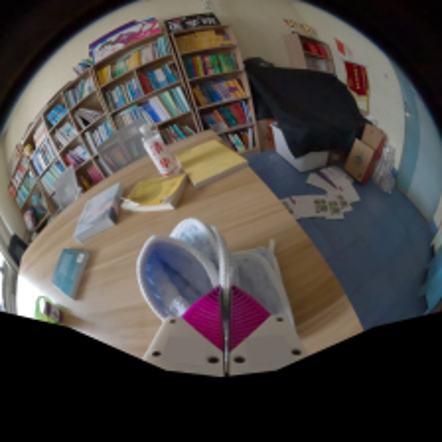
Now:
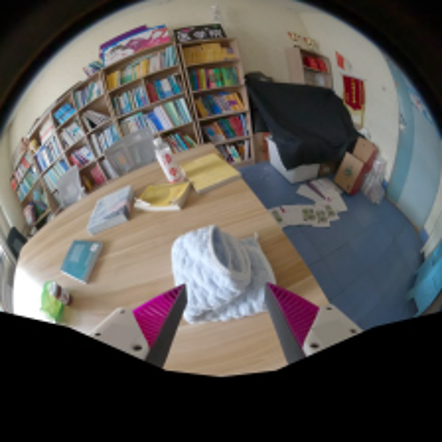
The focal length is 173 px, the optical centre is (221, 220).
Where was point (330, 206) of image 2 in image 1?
[342, 196]
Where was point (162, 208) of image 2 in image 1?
[153, 207]
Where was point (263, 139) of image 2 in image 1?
[267, 126]
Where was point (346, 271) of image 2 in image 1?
[361, 267]
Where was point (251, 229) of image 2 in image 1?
[265, 233]
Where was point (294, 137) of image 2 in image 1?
[301, 122]
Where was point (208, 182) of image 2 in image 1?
[208, 173]
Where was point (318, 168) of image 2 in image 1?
[327, 156]
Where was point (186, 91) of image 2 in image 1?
[182, 80]
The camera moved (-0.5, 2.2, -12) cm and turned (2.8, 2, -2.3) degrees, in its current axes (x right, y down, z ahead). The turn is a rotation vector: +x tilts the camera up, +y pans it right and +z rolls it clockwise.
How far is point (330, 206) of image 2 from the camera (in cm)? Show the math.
In image 1: (342, 196)
Lens distortion: too large to triangulate
Estimated depth ≈ 138.2 cm
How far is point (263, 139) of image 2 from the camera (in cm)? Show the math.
In image 1: (267, 126)
Lens distortion: too large to triangulate
Estimated depth ≈ 191.5 cm
